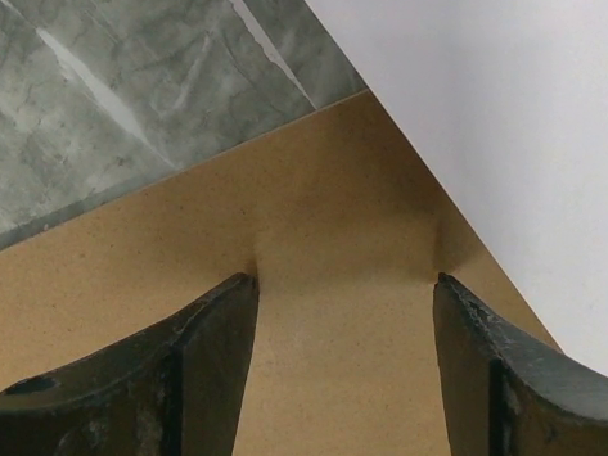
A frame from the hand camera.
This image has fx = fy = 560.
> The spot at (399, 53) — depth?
roughly 13.2cm
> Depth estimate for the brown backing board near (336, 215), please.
roughly 14.9cm
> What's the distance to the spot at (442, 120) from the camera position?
roughly 13.8cm
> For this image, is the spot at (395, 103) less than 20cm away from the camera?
yes
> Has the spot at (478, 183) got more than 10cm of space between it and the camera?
yes
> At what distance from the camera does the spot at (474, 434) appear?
roughly 9.1cm
